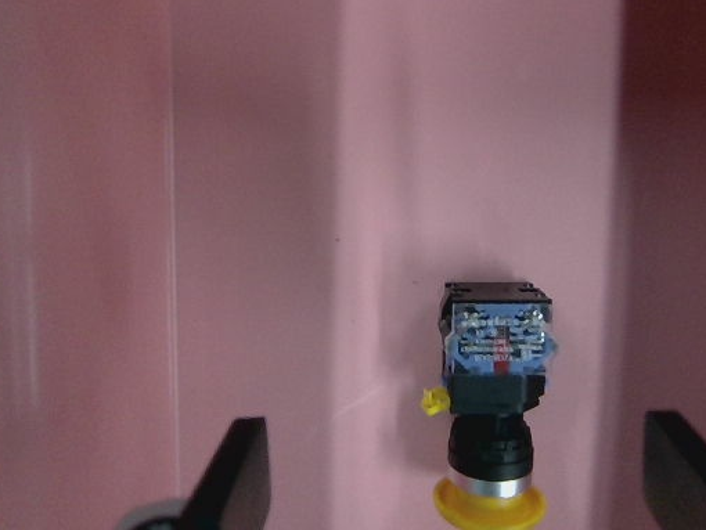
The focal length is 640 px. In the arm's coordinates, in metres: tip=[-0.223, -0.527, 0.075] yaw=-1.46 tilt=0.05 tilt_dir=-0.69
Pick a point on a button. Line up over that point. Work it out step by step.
Button: at (497, 399)
Where the gripper would land: (439, 381)
Error right in the picture ≈ 0.017 m
Error up in the picture ≈ -0.005 m
Picture right, in the arm's axes = (cos(yaw), sin(yaw)) = (cos(-1.46), sin(-1.46)) = (0.111, -0.994)
Picture up, in the arm's axes = (-sin(yaw), cos(yaw)) = (0.994, 0.111)
Move = error right * picture right + error up * picture up = 0.017 * (0.111, -0.994) + (-0.005) * (0.994, 0.111) = (-0.003, -0.017) m
Target = tip + move = (-0.223, -0.527) + (-0.003, -0.017) = (-0.226, -0.544) m
Length of the move = sqrt((-0.003)^2 + (-0.017)^2) = 0.017 m
Lined up already (within 0.02 m)? 0.017 < 0.02, so yes
